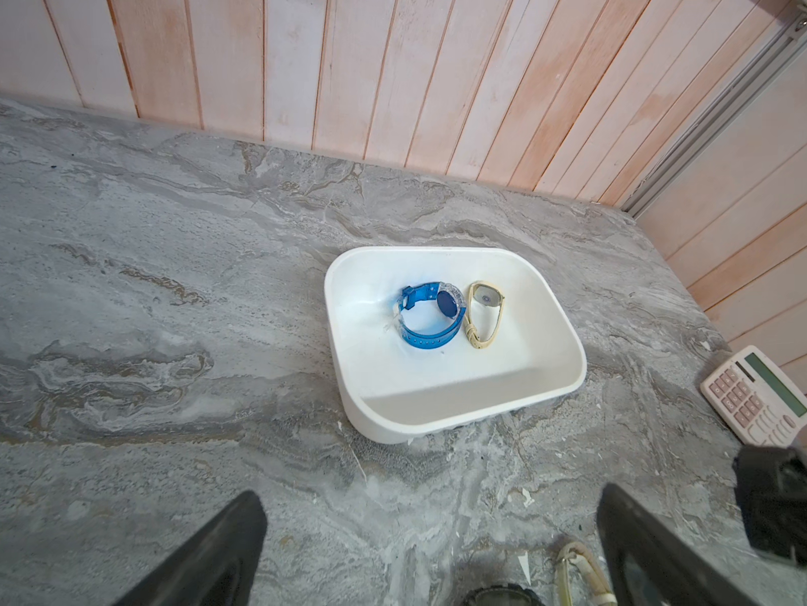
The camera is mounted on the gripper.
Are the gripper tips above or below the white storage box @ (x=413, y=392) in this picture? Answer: The gripper tips appear below the white storage box @ (x=413, y=392) in the picture.
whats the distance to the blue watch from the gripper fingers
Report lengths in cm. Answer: The distance from the fingertips to the blue watch is 26.8 centimeters.
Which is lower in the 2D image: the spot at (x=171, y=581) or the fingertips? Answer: The spot at (x=171, y=581) is lower in the 2D image.
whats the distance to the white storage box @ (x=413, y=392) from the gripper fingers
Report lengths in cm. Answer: The distance from the fingertips to the white storage box is 21.9 centimeters.
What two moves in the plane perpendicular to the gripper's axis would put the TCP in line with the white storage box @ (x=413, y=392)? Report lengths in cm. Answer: In the gripper's own frame, pointing the fingers straight at the white storage box @ (x=413, y=392) calls for a shift of 1.5 centimeters left and 11.7 centimeters down.
